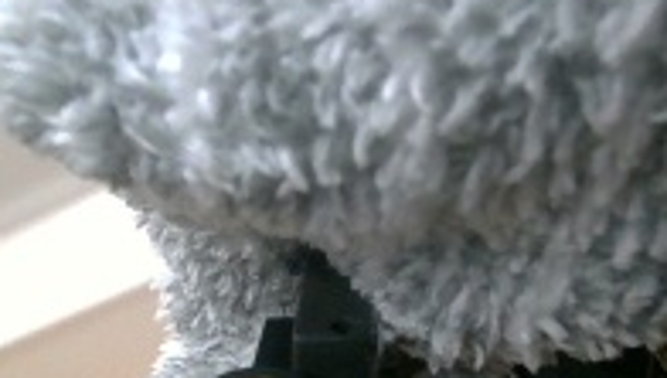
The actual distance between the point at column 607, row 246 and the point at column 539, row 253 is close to 0.6 cm.
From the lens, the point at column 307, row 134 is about 6.2 cm away.
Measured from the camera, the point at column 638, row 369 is 7.2 cm away.
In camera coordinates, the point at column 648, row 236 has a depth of 6.3 cm.
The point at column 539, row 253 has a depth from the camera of 6.7 cm.
